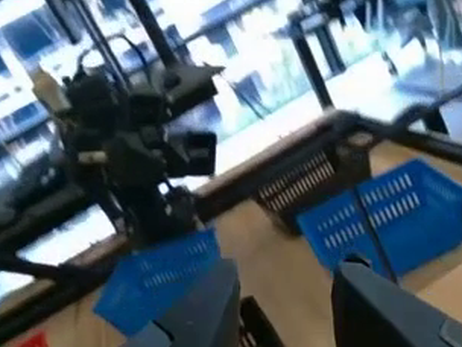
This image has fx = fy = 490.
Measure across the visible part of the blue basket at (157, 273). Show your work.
True size: about 16.3 cm
Edges: (106, 319), (204, 229)
Apparent size = sqrt((204 - 106)^2 + (319 - 229)^2) = 133 px
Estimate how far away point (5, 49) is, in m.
3.062
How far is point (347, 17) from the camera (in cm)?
271.0
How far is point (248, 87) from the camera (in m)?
3.576
